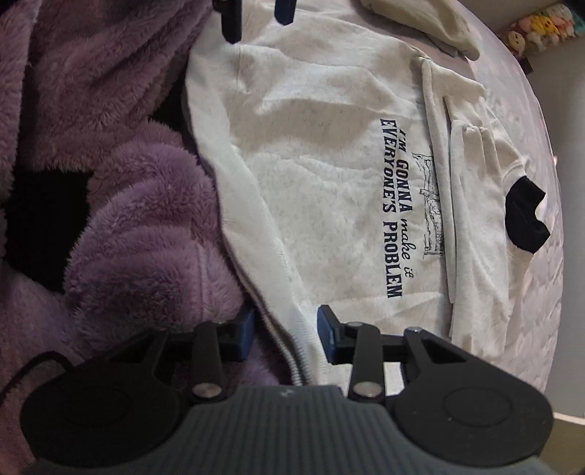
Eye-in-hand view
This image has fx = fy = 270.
Prompt: how far away is point (118, 77) from the camera in this shot
Response: 0.134 metres.

Prompt: how far away is point (127, 266) from the camera in this shot
Response: 0.123 metres.

Prompt: how far away is point (291, 154) from the camera in this shot
Response: 0.270 metres.

Prompt: how far away is point (347, 304) from the camera in this shot
Response: 0.279 metres.

Prompt: how far away is point (498, 289) from the camera in this shot
Response: 0.342 metres.

